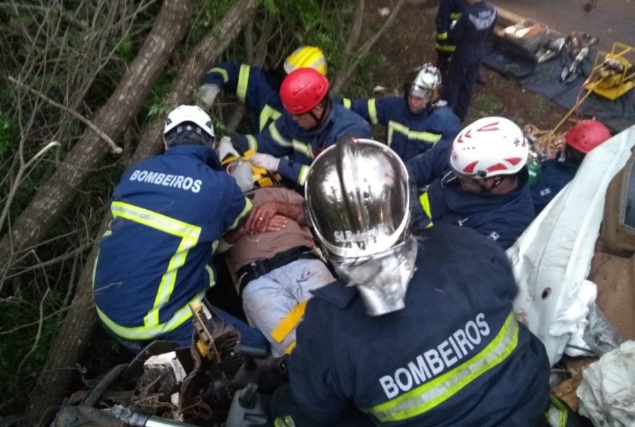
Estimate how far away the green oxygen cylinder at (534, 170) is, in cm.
399.2
